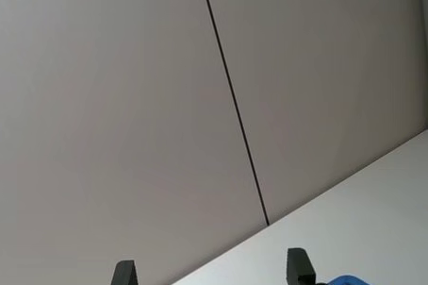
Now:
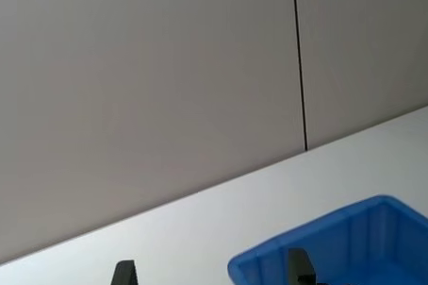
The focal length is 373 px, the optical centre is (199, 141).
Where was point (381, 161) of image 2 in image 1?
[339, 227]
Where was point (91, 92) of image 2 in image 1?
[40, 208]
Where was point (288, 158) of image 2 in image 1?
[250, 235]
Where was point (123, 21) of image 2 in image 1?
[66, 133]
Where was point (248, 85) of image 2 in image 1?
[199, 173]
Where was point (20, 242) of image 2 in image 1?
out of view
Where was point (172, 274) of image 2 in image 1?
out of view
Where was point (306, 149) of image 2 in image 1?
[268, 223]
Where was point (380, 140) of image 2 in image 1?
[335, 204]
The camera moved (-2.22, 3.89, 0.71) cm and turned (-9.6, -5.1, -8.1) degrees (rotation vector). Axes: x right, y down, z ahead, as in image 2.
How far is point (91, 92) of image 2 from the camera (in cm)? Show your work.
Same point in image 1: (40, 208)
Lens distortion: small
Without the rotation = (40, 208) rotated by (9.6, 5.1, 8.1) degrees = (76, 124)
Disparity in y = 124 - 92 = 32 px
Pixels from centre = 124 - 141 = -17 px
Depth = (focal length * move down - pixels from centre * move ahead) / disparity = (373 * 3.89 - (-17) * 0.71) / 32 = (1450.97 - (-12.07)) / 32 = 1463.04 / 32 = 45.7 cm
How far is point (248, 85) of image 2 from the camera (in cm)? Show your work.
Same point in image 1: (199, 173)
Lens distortion: small
Without the rotation = (199, 173) rotated by (9.6, 5.1, 8.1) degrees = (232, 113)
Disparity in y = 113 - 85 = 28 px
Pixels from centre = 113 - 141 = -28 px
Depth = (focal length * move down - pixels from centre * move ahead) / disparity = (373 * 3.89 - (-28) * 0.71) / 28 = (1450.97 - (-19.88)) / 28 = 1470.85 / 28 = 52.5 cm
